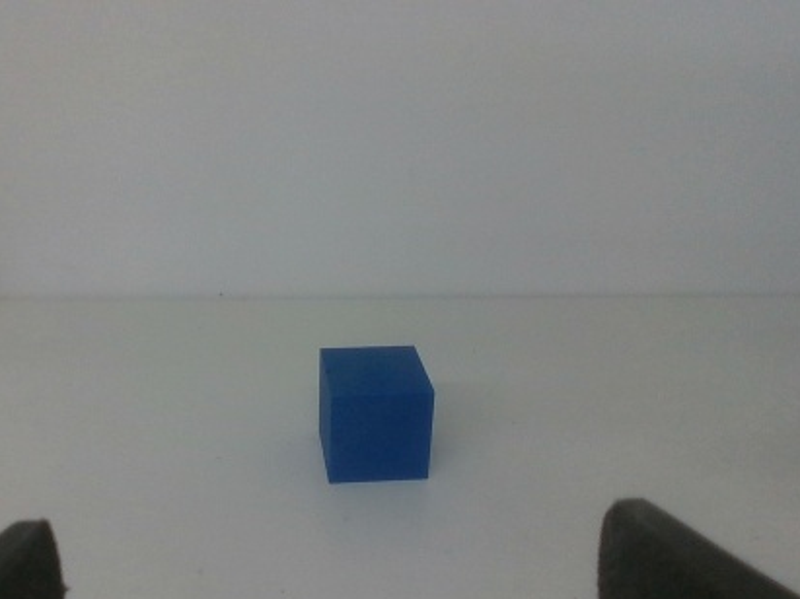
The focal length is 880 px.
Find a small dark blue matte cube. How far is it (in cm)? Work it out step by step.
Location: (376, 391)
Opposite edges: (376, 347), (376, 479)
Apparent size = 479 - 347 = 132 px
Real size ~ 6.7 cm
Depth = focal length * real size / apparent size = 880 * 6.7 / 132 = 44.7 cm
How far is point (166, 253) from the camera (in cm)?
63.5
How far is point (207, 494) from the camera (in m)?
0.43
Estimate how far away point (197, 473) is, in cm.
44.8
